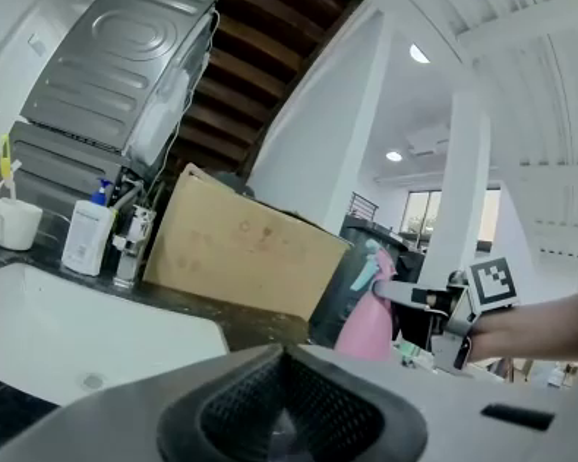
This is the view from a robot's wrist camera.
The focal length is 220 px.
Is the point at (149, 62) at less than 29 centimetres from the camera? Answer yes or no.
Answer: No
Locate a bottle and estimate the distance from the camera (centimeters).
Answer: (372, 316), 30 centimetres
Compute the depth of the point at (422, 157) in camera coordinates. Give it in centimeters. No need to be exact.
Answer: 264
